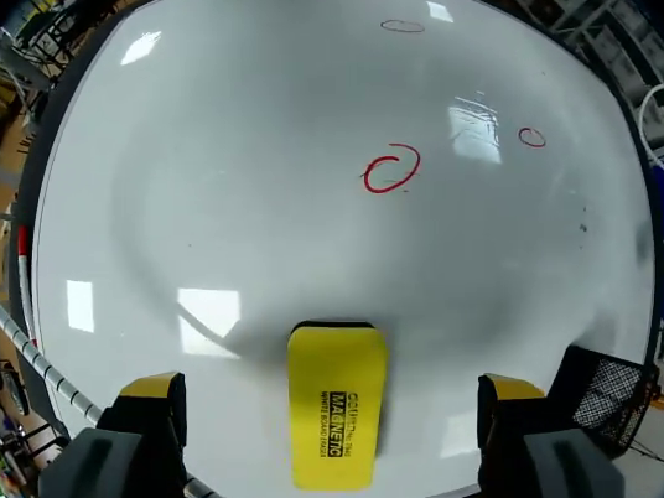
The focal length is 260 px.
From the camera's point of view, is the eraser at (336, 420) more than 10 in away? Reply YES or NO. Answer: NO
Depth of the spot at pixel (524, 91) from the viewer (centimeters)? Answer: 17.2 cm
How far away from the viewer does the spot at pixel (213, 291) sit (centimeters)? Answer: 14.4 cm
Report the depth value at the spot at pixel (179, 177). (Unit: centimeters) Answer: 15.0 cm
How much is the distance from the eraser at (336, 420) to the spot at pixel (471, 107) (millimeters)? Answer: 236 mm
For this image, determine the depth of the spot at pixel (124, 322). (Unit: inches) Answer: 5.5 in
